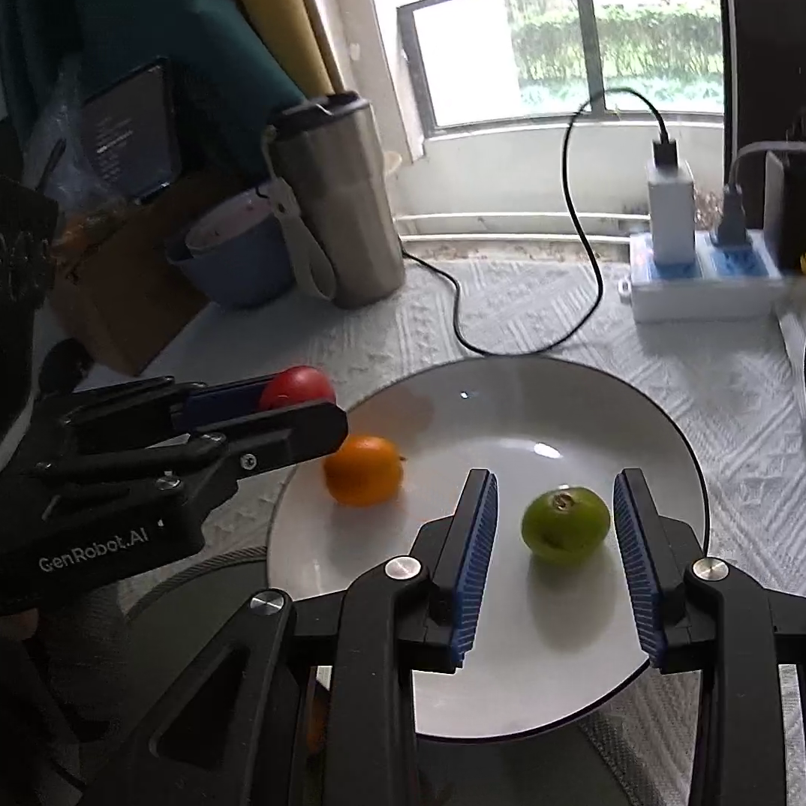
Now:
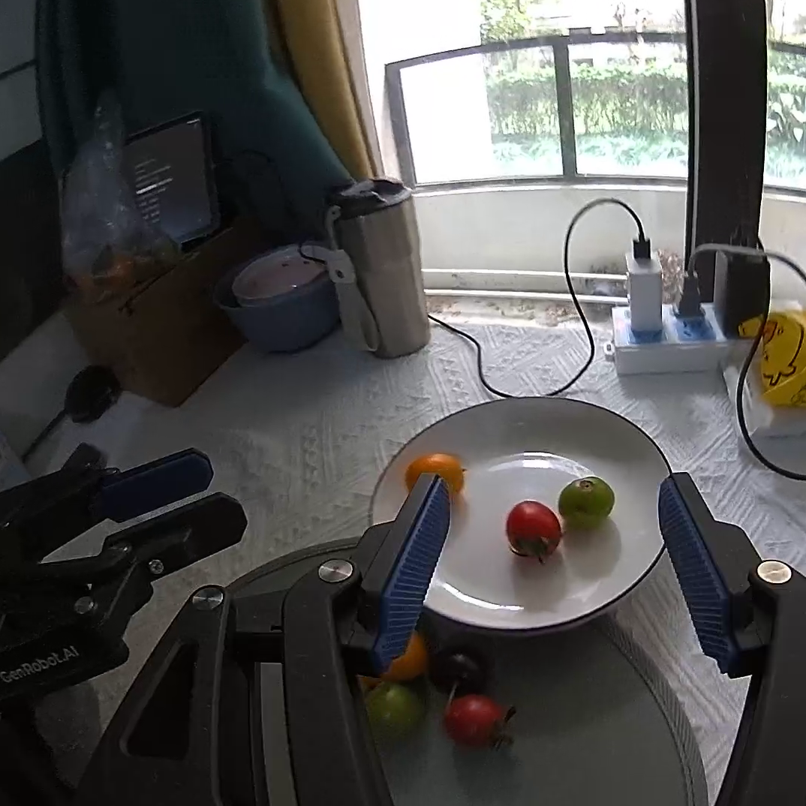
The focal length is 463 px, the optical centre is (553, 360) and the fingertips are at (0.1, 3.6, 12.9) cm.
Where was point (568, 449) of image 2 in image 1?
[550, 433]
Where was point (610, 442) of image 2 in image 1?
[609, 424]
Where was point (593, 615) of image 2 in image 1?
[575, 717]
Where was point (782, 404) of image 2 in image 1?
out of view
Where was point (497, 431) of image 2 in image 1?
[455, 404]
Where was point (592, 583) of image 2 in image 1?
[569, 655]
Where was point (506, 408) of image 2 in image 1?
[473, 370]
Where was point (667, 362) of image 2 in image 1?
[701, 305]
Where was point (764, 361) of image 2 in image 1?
out of view
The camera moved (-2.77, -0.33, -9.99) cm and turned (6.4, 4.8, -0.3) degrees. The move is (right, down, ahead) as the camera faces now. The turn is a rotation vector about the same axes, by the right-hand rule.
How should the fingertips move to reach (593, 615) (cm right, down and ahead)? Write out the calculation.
Same point in image 1: (575, 717)
Lens distortion: too large to triangulate
Estimated depth ≈ 18.6 cm
Right of the camera ≈ 1.8 cm
Down from the camera ≈ 11.5 cm
From the fingertips = (right, down, depth) - fingertips = (1.8, 11.5, 18.6) - (0.1, 3.6, 12.9) = (1.7, 7.9, 5.7) cm
Between the fingers? no
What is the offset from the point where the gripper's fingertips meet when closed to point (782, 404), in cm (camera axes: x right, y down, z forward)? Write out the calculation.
Same point in image 1: out of view, so can't triangulate
Estimated depth ≈ 29.4 cm
Right of the camera ≈ 16.0 cm
Down from the camera ≈ 3.1 cm
From the fingertips = (right, down, depth) - fingertips = (16.0, 3.1, 29.4) - (0.1, 3.6, 12.9) = (15.9, -0.5, 16.5) cm
Between the fingers? no
